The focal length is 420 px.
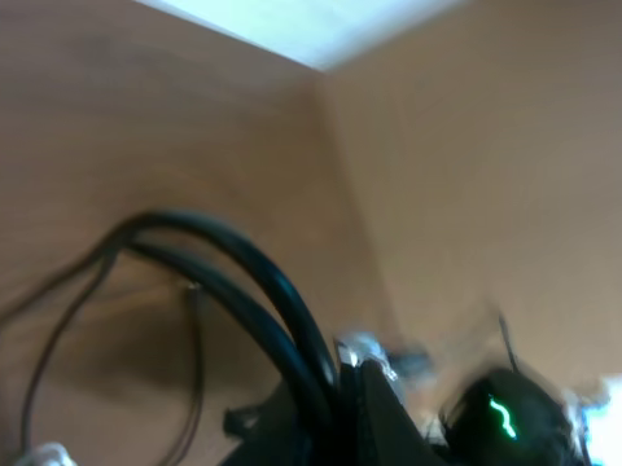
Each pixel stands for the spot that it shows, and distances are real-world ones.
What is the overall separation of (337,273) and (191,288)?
0.34m

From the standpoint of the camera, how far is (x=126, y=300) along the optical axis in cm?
38.1

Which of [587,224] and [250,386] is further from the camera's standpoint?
[587,224]

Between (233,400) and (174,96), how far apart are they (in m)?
0.36

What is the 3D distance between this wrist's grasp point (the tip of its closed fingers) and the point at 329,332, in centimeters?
58.4

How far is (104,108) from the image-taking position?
1.381 feet

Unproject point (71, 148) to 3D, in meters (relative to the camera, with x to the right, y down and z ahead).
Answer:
(-0.209, -0.074, 0.379)

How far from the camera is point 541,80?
727 millimetres

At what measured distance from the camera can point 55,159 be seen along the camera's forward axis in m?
0.36

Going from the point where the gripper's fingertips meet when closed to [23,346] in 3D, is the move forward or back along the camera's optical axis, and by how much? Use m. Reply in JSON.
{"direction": "forward", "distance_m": 0.209}

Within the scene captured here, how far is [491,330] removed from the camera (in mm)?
839

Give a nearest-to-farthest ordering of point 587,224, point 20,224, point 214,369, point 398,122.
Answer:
point 20,224 < point 214,369 < point 587,224 < point 398,122

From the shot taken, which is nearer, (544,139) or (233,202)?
(233,202)

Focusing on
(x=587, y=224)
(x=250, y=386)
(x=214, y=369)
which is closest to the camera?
(x=214, y=369)

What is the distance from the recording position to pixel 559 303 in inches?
30.54

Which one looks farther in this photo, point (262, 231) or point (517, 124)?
point (517, 124)

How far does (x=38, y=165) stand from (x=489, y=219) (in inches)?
28.86

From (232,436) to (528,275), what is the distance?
630 millimetres

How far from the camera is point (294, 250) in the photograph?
64.5 centimetres

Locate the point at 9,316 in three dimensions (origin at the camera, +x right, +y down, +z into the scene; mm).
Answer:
(-209, 58, 302)

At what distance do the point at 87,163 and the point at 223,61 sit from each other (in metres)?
0.31

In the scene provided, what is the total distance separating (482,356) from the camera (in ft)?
2.80

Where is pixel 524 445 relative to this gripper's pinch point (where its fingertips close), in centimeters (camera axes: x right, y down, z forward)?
(13.3, 10.4, 16.6)

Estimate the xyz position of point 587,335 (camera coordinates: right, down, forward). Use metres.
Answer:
(0.527, 0.196, 0.764)

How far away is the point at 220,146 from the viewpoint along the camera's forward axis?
1.846 ft

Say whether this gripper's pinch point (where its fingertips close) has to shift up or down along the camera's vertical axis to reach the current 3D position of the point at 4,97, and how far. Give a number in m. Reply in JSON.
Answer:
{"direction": "up", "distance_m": 0.140}

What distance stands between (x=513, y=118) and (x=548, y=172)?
0.12 m
